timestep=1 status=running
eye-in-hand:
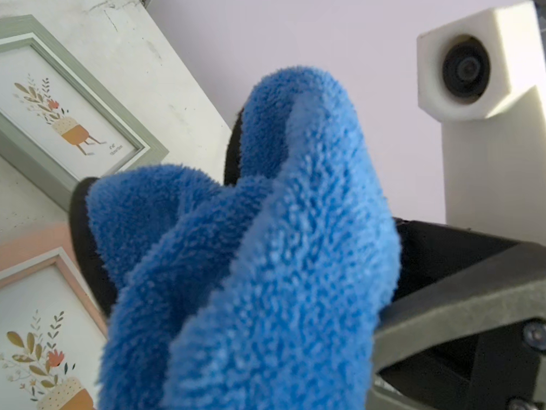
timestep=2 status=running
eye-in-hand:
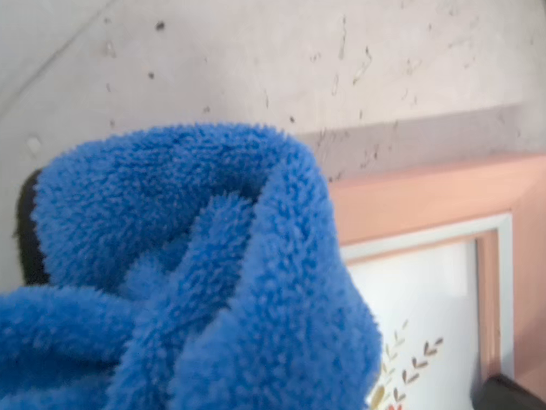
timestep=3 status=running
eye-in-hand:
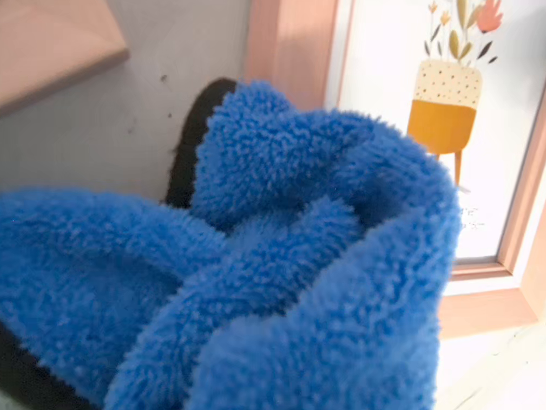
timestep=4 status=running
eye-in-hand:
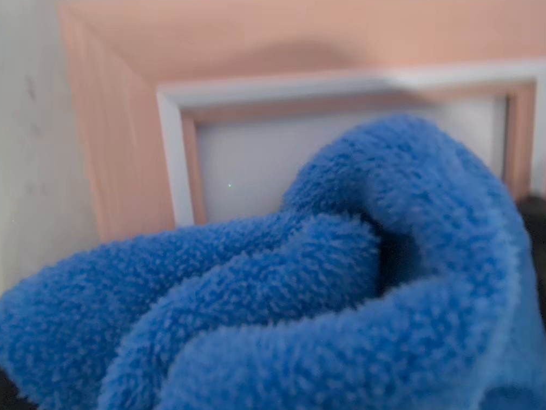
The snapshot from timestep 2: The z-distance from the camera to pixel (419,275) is 4.8in.
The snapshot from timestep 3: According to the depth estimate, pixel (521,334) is 7.7in from the camera.
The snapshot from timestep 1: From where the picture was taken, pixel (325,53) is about 23.6in away.
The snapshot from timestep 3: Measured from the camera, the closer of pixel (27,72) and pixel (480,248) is pixel (27,72).
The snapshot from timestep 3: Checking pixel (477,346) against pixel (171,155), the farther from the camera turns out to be pixel (477,346).
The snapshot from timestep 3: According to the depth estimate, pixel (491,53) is 5.2in from the camera.
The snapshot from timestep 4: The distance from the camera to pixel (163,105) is 3.7in.
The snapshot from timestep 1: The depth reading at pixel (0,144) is 12.2in.
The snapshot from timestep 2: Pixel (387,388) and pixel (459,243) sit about 2.1in from each other.
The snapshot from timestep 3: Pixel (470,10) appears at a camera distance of 4.9in.
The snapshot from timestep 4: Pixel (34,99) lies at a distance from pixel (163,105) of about 1.3in.
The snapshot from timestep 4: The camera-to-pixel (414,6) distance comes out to 4.1in.
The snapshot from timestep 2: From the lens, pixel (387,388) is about 5.1in away.
